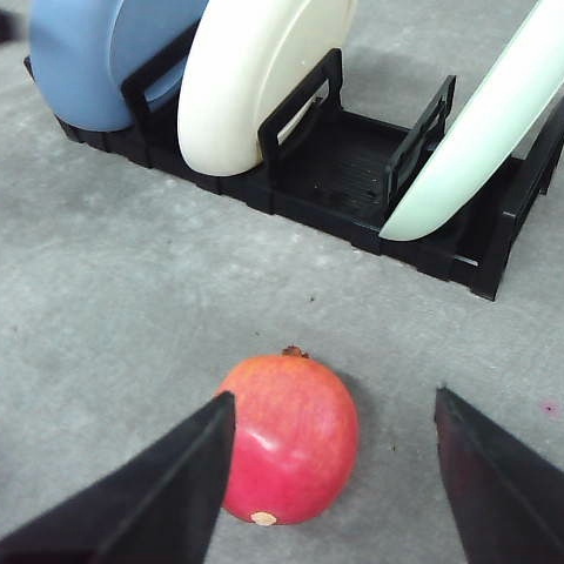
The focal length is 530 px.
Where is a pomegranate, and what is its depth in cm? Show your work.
Position in the image: (294, 441)
Edge pixels: (283, 352), (295, 523)
Size in pixels = √((295 − 283)² + (523 − 352)²) = 171 px
Real size ≈ 7.8 cm
Depth = focal length × real size ÷ size in pixels = 530 × 7.8 ÷ 171 = 24.2 cm
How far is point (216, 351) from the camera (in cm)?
34.0
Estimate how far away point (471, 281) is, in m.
0.348
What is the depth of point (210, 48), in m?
0.287
